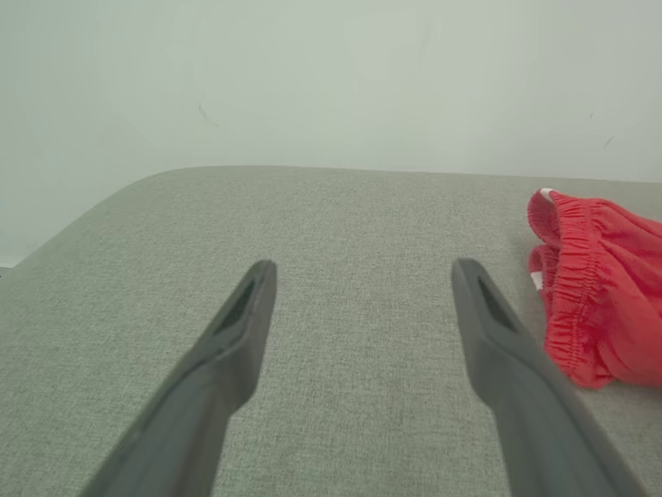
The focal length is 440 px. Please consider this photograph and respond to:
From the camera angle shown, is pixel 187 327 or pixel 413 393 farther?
pixel 187 327

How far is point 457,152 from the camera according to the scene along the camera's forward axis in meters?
0.641

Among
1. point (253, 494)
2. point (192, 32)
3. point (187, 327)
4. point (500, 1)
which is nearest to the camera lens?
point (253, 494)

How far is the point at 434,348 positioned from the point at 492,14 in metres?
0.496

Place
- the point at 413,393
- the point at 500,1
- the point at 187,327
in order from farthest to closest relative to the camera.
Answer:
1. the point at 500,1
2. the point at 187,327
3. the point at 413,393

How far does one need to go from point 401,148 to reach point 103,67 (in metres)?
0.457

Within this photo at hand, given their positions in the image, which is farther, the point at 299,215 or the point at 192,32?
the point at 192,32

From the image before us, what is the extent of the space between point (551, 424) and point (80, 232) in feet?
1.431

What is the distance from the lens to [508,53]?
57.0 centimetres

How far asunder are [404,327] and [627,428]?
12.4 cm

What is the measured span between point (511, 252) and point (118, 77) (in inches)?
24.62

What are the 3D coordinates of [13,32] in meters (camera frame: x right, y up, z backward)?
(-0.468, 0.319, -0.659)

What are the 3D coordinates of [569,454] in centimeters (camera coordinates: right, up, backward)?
(3.5, -3.0, -6.0)

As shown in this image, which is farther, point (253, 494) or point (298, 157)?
point (298, 157)

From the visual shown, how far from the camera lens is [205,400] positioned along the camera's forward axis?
72 mm

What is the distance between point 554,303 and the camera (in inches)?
8.56

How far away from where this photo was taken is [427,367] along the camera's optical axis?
0.771ft

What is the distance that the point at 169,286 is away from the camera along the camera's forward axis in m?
0.313

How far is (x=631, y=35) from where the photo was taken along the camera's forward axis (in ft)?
1.755

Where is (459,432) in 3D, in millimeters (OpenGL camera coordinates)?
(63, -89, -205)

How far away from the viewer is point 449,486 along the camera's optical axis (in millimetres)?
186

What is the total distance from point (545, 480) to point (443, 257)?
261 mm

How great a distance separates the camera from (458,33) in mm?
569
